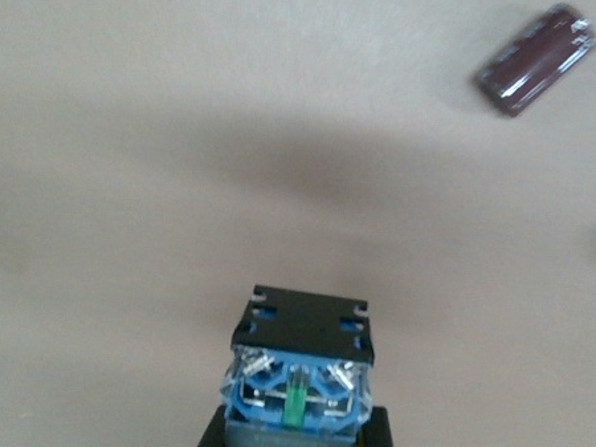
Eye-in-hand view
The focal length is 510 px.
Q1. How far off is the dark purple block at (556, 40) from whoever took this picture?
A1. 24.6 cm

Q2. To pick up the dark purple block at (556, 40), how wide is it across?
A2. 3.0 cm

